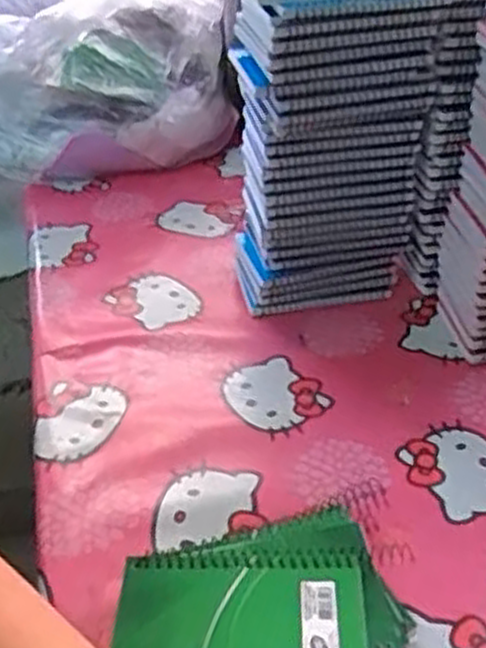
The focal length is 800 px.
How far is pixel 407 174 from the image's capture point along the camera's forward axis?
2.184 feet

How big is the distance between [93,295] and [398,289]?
0.281m

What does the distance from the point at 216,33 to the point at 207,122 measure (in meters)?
0.105

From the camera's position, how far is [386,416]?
61.9 centimetres

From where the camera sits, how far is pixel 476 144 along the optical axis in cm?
61.9

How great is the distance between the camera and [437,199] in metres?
0.680

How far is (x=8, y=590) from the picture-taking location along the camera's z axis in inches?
14.40

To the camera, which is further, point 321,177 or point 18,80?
point 18,80

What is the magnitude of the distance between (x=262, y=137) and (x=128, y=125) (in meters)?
0.291

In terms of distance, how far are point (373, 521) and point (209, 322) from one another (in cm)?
26.3

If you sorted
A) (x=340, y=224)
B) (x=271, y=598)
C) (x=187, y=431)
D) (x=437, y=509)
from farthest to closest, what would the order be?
1. (x=340, y=224)
2. (x=187, y=431)
3. (x=437, y=509)
4. (x=271, y=598)

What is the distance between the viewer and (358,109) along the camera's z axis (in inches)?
23.82

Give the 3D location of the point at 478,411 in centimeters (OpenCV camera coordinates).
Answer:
(18.2, 6.7, 62.0)

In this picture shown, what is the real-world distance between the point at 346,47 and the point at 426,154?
134 mm

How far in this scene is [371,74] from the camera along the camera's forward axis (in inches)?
23.21

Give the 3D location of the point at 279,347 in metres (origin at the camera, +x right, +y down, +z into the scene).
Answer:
(0.032, 0.019, 0.689)

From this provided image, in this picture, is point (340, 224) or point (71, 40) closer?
point (340, 224)

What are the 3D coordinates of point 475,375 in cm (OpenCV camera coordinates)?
(19.1, 4.2, 65.6)

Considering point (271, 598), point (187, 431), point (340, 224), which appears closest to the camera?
point (271, 598)

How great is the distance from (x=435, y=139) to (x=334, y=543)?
0.341m

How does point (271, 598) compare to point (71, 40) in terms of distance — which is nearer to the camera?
point (271, 598)

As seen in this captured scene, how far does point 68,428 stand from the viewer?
2.029 ft

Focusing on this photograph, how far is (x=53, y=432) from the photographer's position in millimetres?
620
